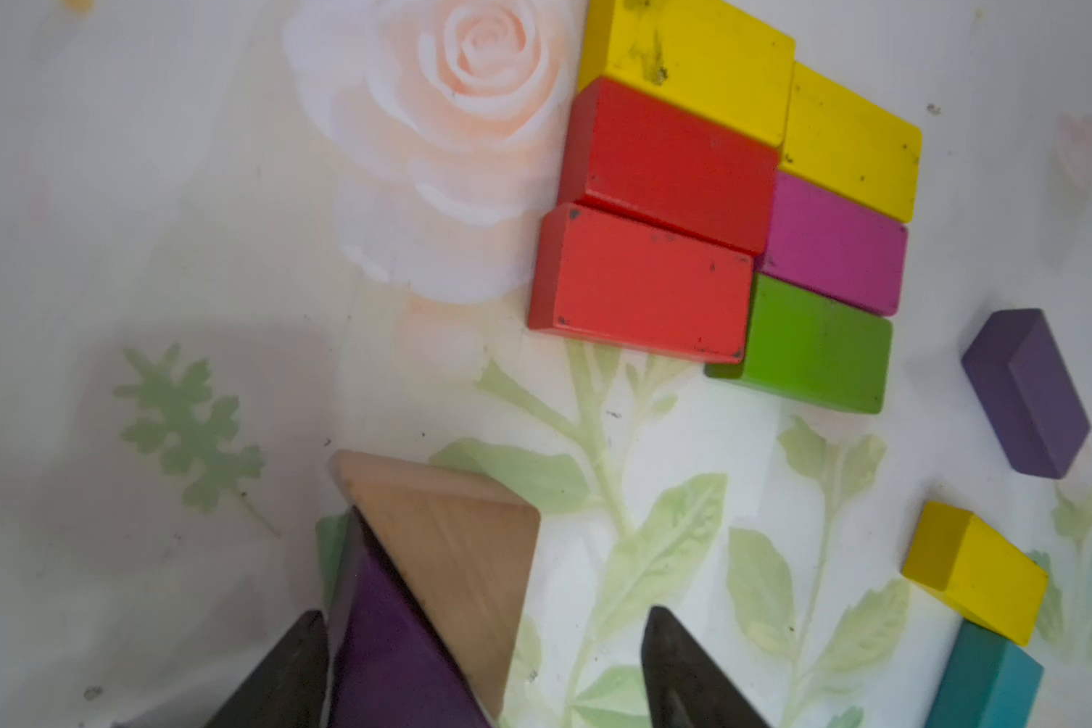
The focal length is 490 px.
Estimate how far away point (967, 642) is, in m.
0.196
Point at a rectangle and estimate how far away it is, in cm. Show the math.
Position in the image: (634, 285)
Edge pixels: (631, 347), (654, 227)
Size in pixels = √((654 − 631)² + (347 − 227)²) = 122 px
Actual size ≈ 3.0 cm
Depth = focal length × actual size / size in pixels = 490 × 3.0 / 122 = 12.0 cm
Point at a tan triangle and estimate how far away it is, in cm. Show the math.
Position in the image: (455, 530)
Edge pixels: (409, 590), (534, 507)
Size in pixels = √((534 − 409)² + (590 − 507)²) = 150 px
Actual size ≈ 2.9 cm
Depth = focal length × actual size / size in pixels = 490 × 2.9 / 150 = 9.5 cm
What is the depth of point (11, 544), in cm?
9.6
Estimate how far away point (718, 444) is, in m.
0.155
